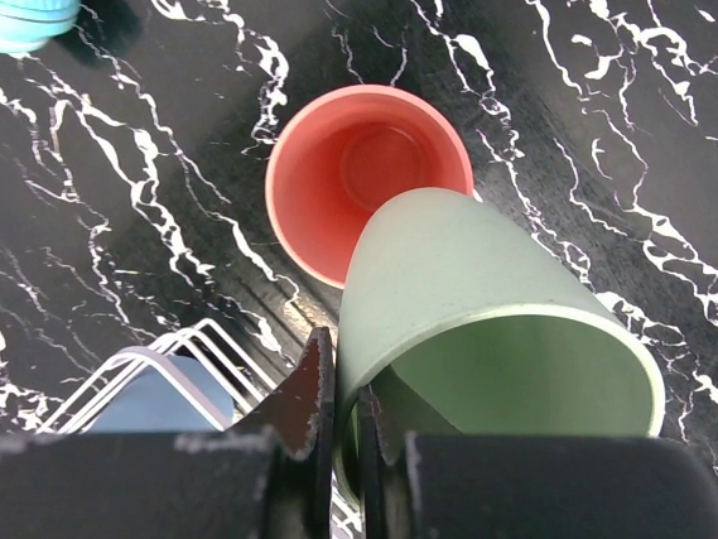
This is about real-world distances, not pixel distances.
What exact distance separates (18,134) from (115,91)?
0.271ft

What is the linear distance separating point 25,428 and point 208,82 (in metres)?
0.338

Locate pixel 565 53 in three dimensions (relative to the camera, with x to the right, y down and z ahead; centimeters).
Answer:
(12.6, -13.1, 30.2)

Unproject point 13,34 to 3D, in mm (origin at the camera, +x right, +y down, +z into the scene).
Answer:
(-195, -132, 277)

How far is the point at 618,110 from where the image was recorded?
308mm

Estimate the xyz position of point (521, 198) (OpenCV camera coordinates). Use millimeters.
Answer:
(107, -47, 328)

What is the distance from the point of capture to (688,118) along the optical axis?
30.5 cm

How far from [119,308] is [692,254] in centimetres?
41.3

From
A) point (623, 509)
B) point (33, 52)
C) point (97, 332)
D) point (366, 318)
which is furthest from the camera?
point (97, 332)

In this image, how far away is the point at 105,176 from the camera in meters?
0.351

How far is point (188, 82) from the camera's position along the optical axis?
328 mm

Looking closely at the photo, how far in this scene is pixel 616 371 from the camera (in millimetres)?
121

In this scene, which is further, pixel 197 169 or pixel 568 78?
pixel 197 169

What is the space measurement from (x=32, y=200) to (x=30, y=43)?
0.119 metres

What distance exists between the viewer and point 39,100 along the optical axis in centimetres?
34.0

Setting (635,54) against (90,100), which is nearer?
(635,54)

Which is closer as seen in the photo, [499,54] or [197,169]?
[499,54]

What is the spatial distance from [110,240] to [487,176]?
0.275m

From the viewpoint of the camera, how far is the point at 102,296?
1.238ft

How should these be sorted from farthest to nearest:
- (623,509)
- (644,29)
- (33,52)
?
(33,52)
(644,29)
(623,509)

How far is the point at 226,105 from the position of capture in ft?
1.081

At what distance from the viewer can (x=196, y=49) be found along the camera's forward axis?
1.055 feet

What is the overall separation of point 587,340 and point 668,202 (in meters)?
0.241
